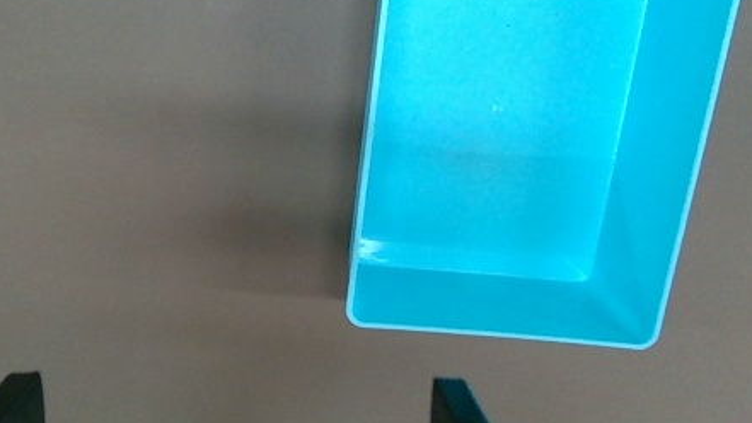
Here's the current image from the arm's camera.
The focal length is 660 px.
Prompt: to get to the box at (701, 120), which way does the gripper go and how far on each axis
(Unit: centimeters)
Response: Right 30.7 cm, then up 4.9 cm, then forward 30.4 cm.

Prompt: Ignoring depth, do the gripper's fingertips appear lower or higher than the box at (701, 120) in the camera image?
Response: Lower.

